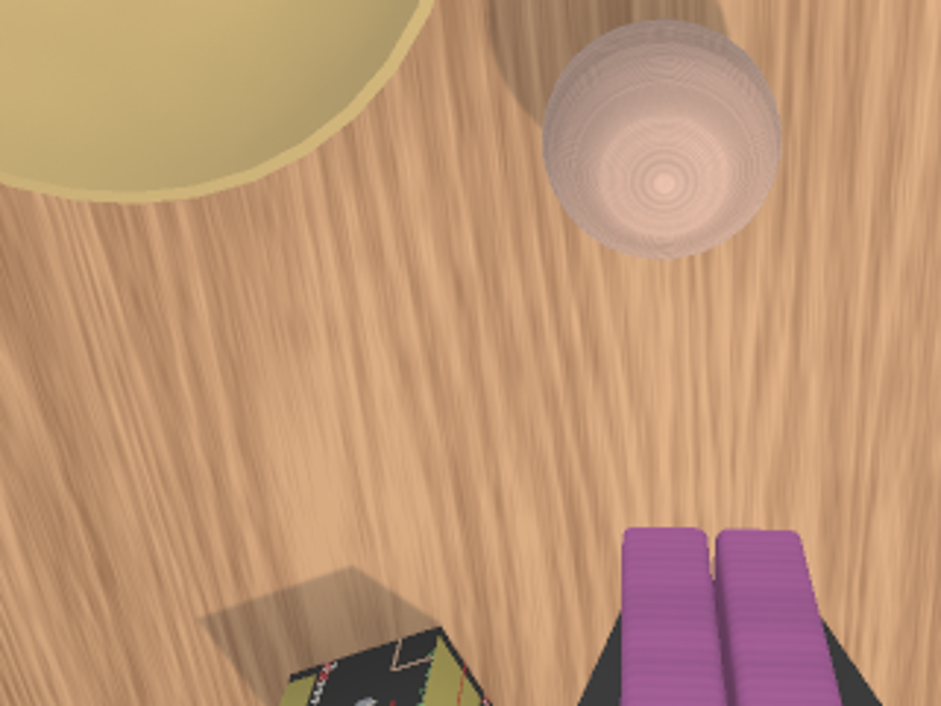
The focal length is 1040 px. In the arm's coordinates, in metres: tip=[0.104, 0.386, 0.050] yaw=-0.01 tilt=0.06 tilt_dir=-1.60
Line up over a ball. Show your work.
Ball: at (661, 139)
Going straight down, the gripper lands at: (670, 185)
Offset right in the image ≈ -0.002 m
Offset up in the image ≈ 0.010 m
Image right, in the arm's axes = (cos(yaw), sin(yaw)) = (cos(-0.01), sin(-0.01)) = (1.000, -0.010)
Image up, in the arm's axes = (-sin(yaw), cos(yaw)) = (0.010, 1.000)
Move = offset right × image right + offset up × image up = -0.002 × (1.000, -0.010) + 0.010 × (0.010, 1.000) = (-0.002, 0.010) m
New position = tip + move = (0.104, 0.386) + (-0.002, 0.010) = (0.102, 0.396) m
Length of the move = √((-0.002)² + 0.010²) = 0.010 m
Lined up before the move (within 0.02 m)? 0.010 < 0.02, so yes
